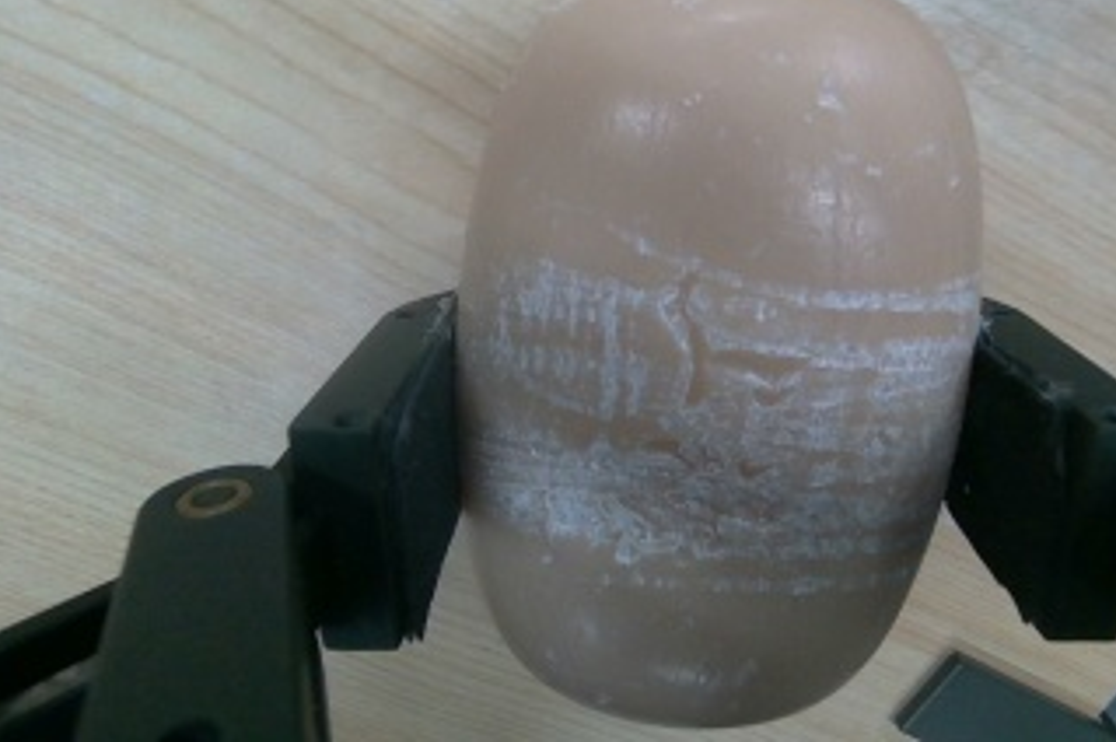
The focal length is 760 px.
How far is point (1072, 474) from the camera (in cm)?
7.0
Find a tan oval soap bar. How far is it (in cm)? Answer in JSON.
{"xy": [718, 288], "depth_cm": 7.0}
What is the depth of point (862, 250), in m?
0.070
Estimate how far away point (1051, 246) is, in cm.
12.4
